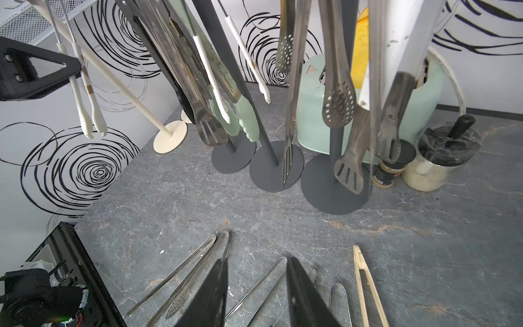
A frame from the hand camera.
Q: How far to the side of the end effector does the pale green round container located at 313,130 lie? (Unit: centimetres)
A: 11.6 centimetres to the right.
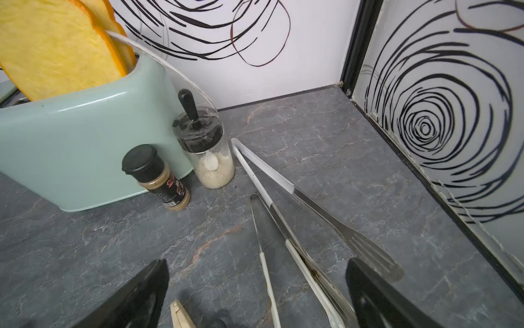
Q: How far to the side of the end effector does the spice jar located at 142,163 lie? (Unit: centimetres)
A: 13.2 centimetres to the left.
